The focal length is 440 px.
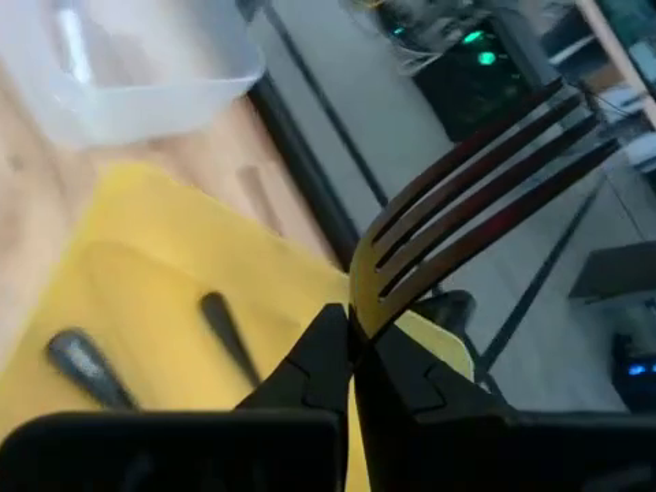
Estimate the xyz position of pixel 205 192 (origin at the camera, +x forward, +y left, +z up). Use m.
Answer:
(0.297, 0.084, 0.037)

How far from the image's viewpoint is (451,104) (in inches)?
95.65

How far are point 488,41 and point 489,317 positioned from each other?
1.37 m

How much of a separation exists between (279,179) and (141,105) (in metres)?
0.13

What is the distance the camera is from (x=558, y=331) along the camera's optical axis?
99.81 inches

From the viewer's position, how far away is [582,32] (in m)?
2.20

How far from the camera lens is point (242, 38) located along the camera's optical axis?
11.28 inches

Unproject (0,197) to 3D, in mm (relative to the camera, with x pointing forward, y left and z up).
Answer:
(212, 165, 24)

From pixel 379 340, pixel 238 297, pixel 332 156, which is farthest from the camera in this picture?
pixel 332 156

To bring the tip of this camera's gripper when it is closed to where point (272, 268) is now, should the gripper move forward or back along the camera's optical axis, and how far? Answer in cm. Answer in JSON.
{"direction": "forward", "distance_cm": 15.3}

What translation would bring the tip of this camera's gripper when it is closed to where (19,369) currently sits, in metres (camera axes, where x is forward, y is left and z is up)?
(0.081, 0.145, -0.037)

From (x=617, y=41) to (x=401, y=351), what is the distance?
8.072 ft

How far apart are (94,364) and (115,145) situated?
13.6 cm

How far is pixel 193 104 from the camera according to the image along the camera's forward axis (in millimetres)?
265

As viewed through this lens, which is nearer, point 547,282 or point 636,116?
point 636,116

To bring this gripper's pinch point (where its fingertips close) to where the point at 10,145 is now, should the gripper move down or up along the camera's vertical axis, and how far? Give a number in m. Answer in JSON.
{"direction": "up", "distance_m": 0.073}

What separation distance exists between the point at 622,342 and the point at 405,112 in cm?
203.6

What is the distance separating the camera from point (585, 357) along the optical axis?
2649mm

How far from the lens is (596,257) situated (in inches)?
122.46

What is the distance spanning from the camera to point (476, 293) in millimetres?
2124

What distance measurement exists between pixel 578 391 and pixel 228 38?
8.955 feet

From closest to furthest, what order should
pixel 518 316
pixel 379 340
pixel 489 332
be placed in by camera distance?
1. pixel 379 340
2. pixel 489 332
3. pixel 518 316

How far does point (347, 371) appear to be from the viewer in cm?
7.3

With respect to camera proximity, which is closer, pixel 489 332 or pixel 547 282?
pixel 489 332

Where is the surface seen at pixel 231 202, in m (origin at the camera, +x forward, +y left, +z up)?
(0.308, 0.068, 0.030)

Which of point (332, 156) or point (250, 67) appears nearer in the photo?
point (250, 67)

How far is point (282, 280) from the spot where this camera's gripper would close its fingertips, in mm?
165
